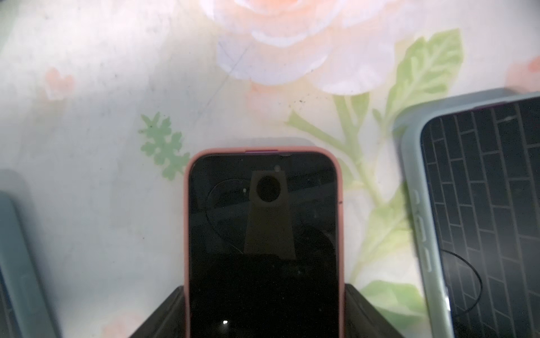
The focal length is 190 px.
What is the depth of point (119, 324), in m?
0.094
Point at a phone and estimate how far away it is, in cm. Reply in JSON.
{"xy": [265, 285], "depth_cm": 8.5}
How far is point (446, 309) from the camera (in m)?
0.086
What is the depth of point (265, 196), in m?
0.086
